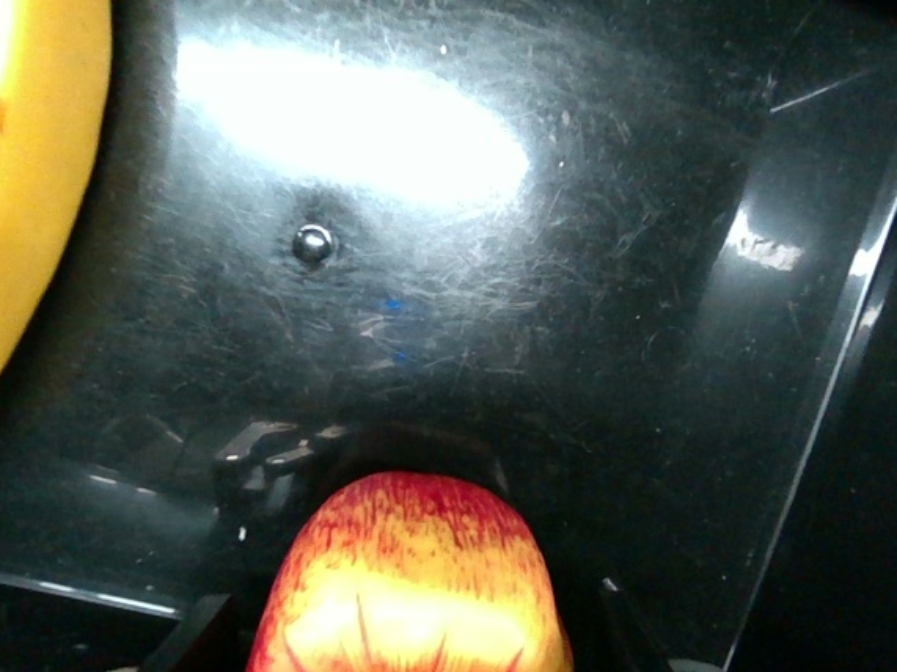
Query: Reading the photo row by row from the top, which of the apple seen at column 406, row 605 or the banana seen at column 13, row 200 would you reach first?
a. the banana
b. the apple
Result: a. the banana
Query: The banana seen at column 13, row 200 never gets reached by a sideways scan starting at the image centre if the scan goes which way, left or right?
a. left
b. right
Result: b. right
Query: If the camera image is displayed rotated a half-turn, which side, right or left, would the apple seen at column 406, row 605 be on relative to the banana seen at column 13, row 200?
a. left
b. right
Result: a. left
